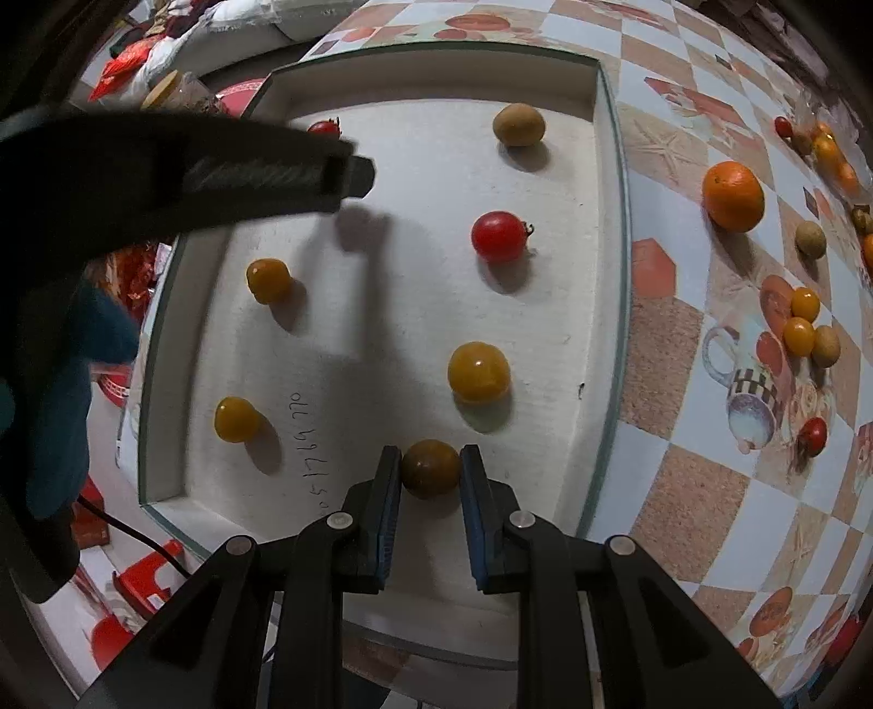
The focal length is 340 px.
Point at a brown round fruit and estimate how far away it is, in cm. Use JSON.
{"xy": [431, 463], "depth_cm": 11.3}
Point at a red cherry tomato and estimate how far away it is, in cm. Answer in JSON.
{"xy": [498, 235], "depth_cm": 11.8}
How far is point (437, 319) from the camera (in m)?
0.14
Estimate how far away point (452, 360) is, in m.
0.12
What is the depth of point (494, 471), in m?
0.13
